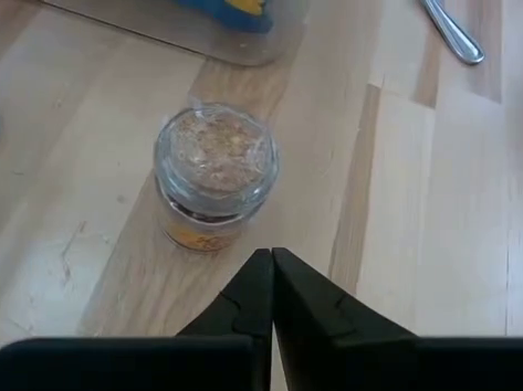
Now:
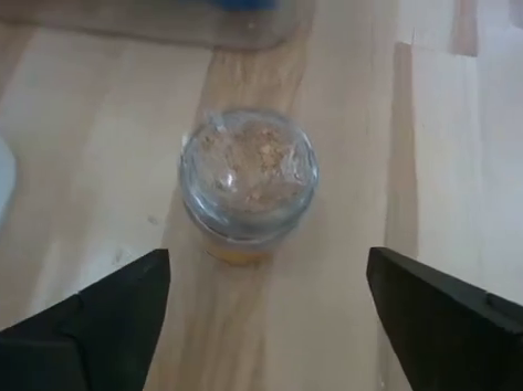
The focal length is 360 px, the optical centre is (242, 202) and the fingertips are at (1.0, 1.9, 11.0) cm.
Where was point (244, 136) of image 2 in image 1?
[218, 125]
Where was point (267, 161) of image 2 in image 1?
[234, 150]
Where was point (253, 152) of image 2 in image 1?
[224, 140]
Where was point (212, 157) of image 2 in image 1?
[186, 137]
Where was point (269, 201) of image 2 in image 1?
[230, 182]
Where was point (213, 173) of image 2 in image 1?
[185, 150]
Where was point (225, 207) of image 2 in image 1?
[190, 181]
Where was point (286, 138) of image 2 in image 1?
[255, 134]
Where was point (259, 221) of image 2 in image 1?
[219, 199]
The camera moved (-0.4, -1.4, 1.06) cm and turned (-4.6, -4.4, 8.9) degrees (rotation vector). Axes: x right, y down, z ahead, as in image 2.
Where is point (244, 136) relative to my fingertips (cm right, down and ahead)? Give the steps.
In image 1: (218, 125)
Lens distortion: small
With the camera's turn undone = (218, 125) rotated by (4.6, 4.4, -8.9) degrees = (231, 97)
Shift in y = 97 − 136 = -39 px
Pixels from centre = 97 − 202 = -105 px
Depth = (focal length × move down − pixels from centre × move ahead) ÷ shift = (360 × (-1.4) − (-105) × 1.06) ÷ (-39) = (-504 − (-111.3)) ÷ (-39) = -392.7 ÷ (-39) = 10.1 cm
Right of the camera = (x − centre x) × depth ÷ focal length = (244 − 242) × 10.1 ÷ 360 = 0.1 cm
Down from the camera = (y − centre y) × depth ÷ focal length = (136 − 202) × 10.1 ÷ 360 = -1.9 cm
Offset = (right, down, depth) − fingertips = (0.1, -1.9, 10.1) − (1.0, 1.9, 11.0) = (-0.9, -3.8, -0.9) cm
If I closed now, would that point be between the fingertips? no
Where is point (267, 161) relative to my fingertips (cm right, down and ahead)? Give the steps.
In image 1: (234, 150)
Lens distortion: small
With the camera's turn undone = (234, 150) rotated by (4.6, 4.4, -8.9) degrees = (251, 120)
Shift in y = 120 − 161 = -41 px
Pixels from centre = 120 − 202 = -82 px
Depth = (focal length × move down − pixels from centre × move ahead) ÷ shift = (360 × (-1.4) − (-82) × 1.06) ÷ (-41) = (-504 − (-86.92)) ÷ (-41) = -417.08 ÷ (-41) = 10.2 cm
Right of the camera = (x − centre x) × depth ÷ focal length = (267 − 242) × 10.2 ÷ 360 = 0.7 cm
Down from the camera = (y − centre y) × depth ÷ focal length = (161 − 202) × 10.2 ÷ 360 = -1.2 cm
Offset = (right, down, depth) − fingertips = (0.7, -1.2, 10.2) − (1.0, 1.9, 11.0) = (-0.3, -3.1, -0.8) cm
If I closed now, would that point be between the fingertips? no
